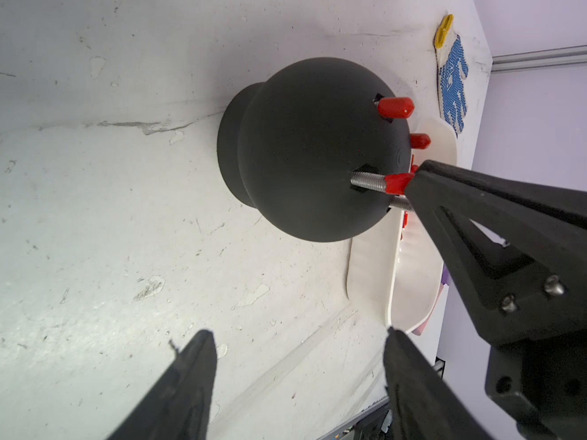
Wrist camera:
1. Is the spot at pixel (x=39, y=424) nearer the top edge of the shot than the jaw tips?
no
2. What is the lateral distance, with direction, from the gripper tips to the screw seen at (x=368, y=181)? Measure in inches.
right: 1.3
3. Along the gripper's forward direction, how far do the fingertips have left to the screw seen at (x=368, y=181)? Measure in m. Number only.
0.076
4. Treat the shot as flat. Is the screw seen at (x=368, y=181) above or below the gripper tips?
above
